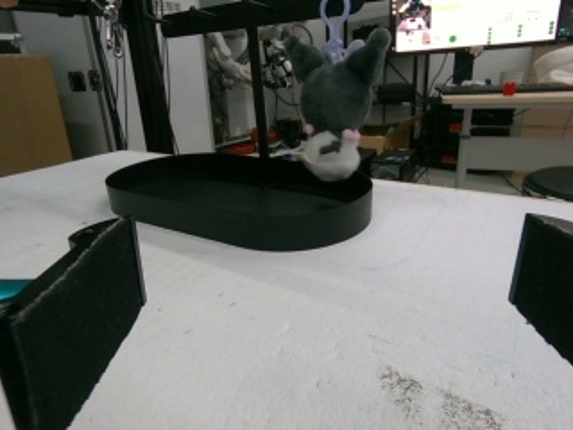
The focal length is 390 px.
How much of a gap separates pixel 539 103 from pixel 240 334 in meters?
1.326

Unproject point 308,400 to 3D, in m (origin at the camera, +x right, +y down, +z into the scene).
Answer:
(0.009, 0.079, 0.165)

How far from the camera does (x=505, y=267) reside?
25.7 cm

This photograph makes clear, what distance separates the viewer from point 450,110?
2587 mm

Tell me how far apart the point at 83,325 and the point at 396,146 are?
2628mm

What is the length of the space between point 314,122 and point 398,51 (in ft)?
4.789

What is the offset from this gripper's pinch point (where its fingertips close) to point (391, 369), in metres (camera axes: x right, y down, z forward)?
(0.040, 0.063, 0.066)

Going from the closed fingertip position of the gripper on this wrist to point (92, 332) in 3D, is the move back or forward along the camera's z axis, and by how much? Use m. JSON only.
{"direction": "back", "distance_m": 0.041}

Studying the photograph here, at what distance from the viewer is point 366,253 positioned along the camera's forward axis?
11.37 inches

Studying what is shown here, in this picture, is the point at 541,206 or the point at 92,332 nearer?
the point at 92,332

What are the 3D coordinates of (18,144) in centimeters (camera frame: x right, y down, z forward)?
(-128.8, -34.0, 184.5)

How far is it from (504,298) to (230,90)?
2.969m

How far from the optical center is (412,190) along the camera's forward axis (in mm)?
420

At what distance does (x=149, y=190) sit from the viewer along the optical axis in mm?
463

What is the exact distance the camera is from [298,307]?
230 mm

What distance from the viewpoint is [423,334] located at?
0.201m

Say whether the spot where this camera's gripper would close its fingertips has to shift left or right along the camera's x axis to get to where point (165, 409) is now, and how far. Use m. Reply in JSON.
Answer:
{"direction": "left", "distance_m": 0.060}

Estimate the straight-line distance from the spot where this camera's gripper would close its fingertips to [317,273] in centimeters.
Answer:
15.6

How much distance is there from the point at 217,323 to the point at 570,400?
16.7 centimetres

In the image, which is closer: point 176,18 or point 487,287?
point 487,287

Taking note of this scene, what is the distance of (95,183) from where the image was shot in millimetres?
515

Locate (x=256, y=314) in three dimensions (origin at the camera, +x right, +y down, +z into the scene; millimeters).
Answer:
(-17, 57, 224)

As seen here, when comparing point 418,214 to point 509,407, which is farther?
point 418,214

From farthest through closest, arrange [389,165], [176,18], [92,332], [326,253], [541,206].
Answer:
[389,165], [176,18], [541,206], [326,253], [92,332]

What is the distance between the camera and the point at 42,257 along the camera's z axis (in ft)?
1.021

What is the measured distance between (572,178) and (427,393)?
3.580ft

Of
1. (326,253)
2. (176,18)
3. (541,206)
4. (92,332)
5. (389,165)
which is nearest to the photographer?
(92,332)
